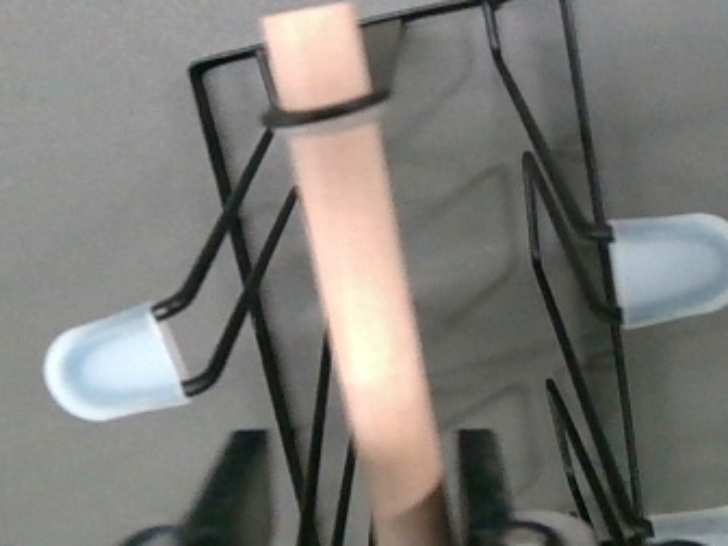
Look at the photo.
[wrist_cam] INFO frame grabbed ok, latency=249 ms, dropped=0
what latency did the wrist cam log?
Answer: 249 ms
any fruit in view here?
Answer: no, none
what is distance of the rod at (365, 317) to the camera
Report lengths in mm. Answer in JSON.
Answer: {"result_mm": 129}
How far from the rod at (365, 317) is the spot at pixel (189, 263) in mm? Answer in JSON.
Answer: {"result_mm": 195}
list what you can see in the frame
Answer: A black wire rack with translucent end caps, a long pale stick, and dark blurry gripper parts at the bottom, over a grey surface.
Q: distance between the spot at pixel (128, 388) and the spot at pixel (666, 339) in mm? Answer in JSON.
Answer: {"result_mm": 220}
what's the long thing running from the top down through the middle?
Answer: a pale peach-coloured stick
